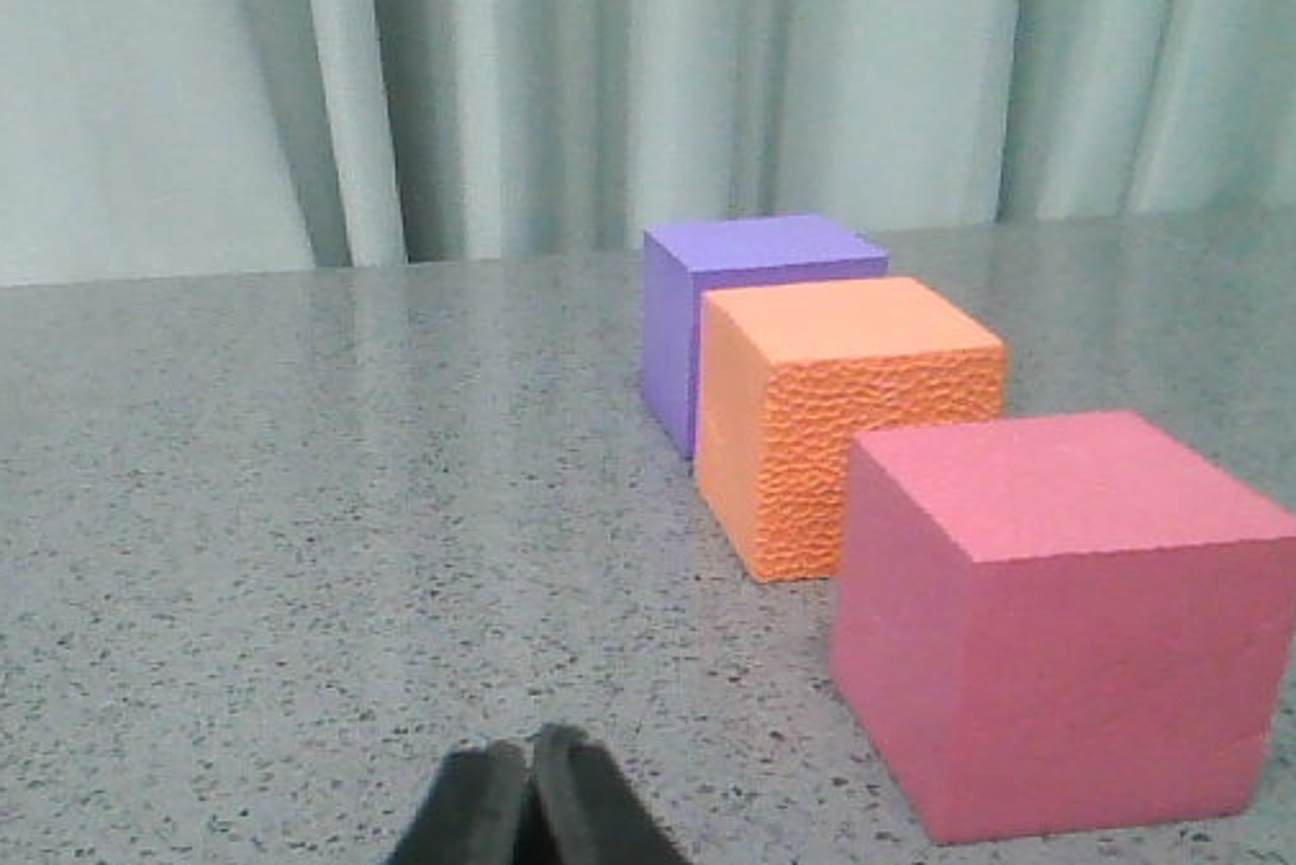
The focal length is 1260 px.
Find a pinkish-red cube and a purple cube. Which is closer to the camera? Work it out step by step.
Pinkish-red cube: at (1066, 609), depth ≈ 21.1 cm
Purple cube: at (707, 255), depth ≈ 38.8 cm
Comparison: 21.1 < 38.8
Closer to the camera: pinkish-red cube
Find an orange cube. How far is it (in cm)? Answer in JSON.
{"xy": [809, 365], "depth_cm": 29.7}
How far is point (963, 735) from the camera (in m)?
0.221
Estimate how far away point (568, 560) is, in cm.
33.8
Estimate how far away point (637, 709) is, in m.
0.273
